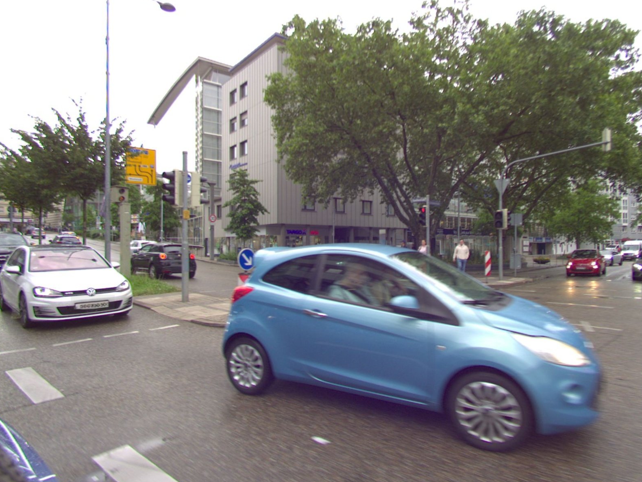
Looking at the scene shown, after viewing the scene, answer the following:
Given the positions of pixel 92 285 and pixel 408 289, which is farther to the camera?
pixel 92 285

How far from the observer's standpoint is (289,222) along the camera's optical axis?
3931cm

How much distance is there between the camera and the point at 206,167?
5648cm

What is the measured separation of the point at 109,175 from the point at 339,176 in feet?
54.2

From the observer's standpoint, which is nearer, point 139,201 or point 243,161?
point 243,161

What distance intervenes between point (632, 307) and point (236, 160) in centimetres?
4122

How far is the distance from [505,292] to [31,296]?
302 inches

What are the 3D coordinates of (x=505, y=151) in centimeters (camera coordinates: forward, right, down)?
(3167, 1470, -691)

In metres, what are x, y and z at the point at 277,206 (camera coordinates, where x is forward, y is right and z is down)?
(38.56, -4.08, -3.18)

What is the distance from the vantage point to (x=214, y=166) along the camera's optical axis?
57.1 m

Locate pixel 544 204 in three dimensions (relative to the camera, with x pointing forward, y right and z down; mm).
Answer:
(40627, 22846, -3663)

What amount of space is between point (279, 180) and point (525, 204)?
2439 cm

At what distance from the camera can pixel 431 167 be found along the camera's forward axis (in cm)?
3232

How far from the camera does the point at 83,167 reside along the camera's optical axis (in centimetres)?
1668

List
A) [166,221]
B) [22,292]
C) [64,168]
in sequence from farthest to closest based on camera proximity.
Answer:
[166,221] > [64,168] > [22,292]

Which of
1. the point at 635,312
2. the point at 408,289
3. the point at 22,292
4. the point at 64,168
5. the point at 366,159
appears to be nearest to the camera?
the point at 408,289

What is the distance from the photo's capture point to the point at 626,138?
20.2m

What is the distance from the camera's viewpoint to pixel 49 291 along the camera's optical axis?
740 cm

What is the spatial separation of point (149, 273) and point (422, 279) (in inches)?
448

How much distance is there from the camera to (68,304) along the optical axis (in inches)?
293

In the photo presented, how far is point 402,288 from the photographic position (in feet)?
15.0

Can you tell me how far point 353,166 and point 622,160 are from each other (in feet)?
57.2

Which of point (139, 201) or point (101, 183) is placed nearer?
point (101, 183)
